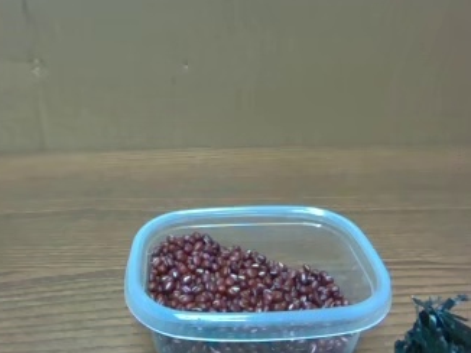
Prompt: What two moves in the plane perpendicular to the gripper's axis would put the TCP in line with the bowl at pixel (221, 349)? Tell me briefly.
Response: It's 21 mm right and 141 mm down.

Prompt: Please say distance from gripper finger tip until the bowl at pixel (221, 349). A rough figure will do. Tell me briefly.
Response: About 192 mm straight-line.

